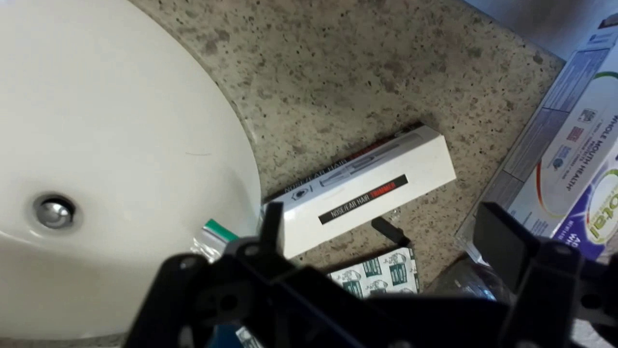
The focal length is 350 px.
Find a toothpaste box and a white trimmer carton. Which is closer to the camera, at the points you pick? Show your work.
Toothpaste box: pixel (579, 150), depth ≈ 25.6 cm
White trimmer carton: pixel (367, 198), depth ≈ 28.2 cm
Comparison: 25.6 < 28.2
Closer: toothpaste box
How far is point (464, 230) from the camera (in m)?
0.35
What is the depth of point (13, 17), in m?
0.24
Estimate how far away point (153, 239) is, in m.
0.32
